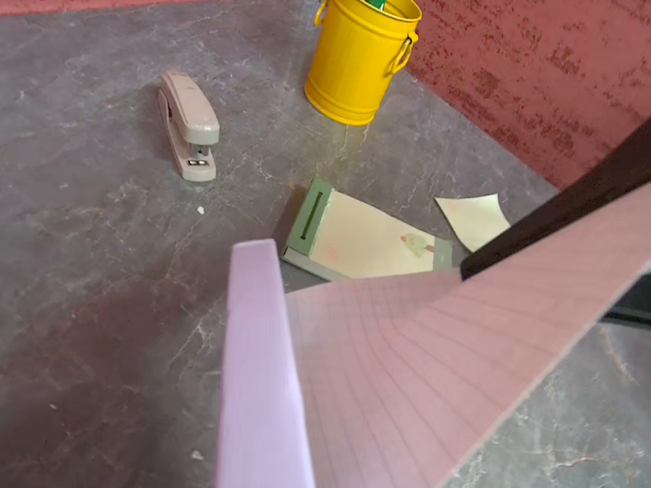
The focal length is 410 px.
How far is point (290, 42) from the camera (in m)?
0.555
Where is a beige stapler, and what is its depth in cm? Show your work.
Pixel: (187, 114)
Endpoints: (175, 72), (208, 180)
Apparent size = √((208 − 175)² + (180 − 72)²) = 113 px
Actual size ≈ 9.6 cm
Depth = focal length × actual size ÷ apparent size = 410 × 9.6 ÷ 113 = 34.8 cm
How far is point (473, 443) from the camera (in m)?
0.076
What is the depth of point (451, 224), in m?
0.433
